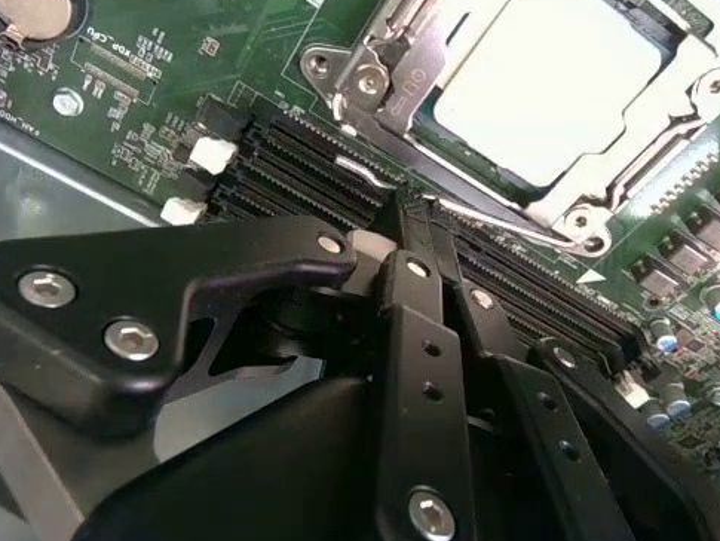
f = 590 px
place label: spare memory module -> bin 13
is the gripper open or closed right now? The gripper looks closed, with its fingertips together at the metal lever.
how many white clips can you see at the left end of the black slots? Two
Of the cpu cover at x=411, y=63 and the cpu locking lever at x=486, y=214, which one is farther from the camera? The cpu locking lever
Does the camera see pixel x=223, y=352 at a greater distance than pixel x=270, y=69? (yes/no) No
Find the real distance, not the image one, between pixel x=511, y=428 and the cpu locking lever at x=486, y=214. 9.0 centimeters
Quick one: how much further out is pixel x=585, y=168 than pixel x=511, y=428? 6.3 centimeters
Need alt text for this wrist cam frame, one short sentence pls A black robotic gripper works at a metal lever beside the CPU socket on a green motherboard.
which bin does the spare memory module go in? Bin 13
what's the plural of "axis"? Axes
